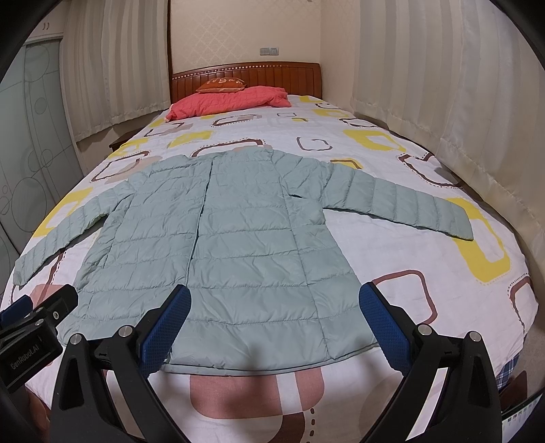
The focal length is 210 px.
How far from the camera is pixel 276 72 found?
59.20 inches

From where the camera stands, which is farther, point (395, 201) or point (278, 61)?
point (278, 61)

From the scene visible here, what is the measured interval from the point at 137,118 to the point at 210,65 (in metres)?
0.899

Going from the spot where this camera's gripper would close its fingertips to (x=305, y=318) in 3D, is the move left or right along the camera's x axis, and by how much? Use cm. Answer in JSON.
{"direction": "right", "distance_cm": 3.2}

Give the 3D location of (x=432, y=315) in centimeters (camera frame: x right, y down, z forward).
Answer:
(22.1, 12.1, 21.4)

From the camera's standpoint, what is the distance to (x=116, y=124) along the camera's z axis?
4.910ft

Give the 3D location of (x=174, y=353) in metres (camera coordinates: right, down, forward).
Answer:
(-0.104, 0.127, 0.168)

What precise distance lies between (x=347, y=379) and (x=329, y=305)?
0.092 meters

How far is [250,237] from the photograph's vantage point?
12.48 inches

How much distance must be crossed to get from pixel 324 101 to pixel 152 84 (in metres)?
1.567

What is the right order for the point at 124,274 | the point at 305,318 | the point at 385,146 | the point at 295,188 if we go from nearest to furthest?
the point at 305,318
the point at 124,274
the point at 295,188
the point at 385,146

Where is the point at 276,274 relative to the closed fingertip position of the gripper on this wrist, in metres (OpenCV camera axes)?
(0.000, 0.022, 0.137)

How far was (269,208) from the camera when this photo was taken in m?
0.369

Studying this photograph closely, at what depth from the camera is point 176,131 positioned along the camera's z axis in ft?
3.061

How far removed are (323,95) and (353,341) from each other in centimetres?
202.0

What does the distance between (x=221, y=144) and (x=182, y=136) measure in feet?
1.001

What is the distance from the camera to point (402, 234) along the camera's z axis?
1.087ft

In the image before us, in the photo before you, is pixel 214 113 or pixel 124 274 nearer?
pixel 124 274

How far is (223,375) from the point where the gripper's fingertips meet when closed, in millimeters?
125

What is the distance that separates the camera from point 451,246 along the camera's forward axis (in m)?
0.303

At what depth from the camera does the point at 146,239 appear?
30.7 cm

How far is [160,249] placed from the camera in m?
0.290

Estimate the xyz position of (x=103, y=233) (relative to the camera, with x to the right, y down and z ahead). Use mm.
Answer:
(-340, 9, 310)

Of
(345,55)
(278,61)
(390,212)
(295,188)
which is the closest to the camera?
(390,212)

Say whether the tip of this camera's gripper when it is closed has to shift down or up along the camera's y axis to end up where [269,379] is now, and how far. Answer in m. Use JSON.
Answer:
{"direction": "down", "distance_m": 0.110}

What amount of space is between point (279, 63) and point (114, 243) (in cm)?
194.8

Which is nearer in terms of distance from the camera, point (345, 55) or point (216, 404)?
point (216, 404)
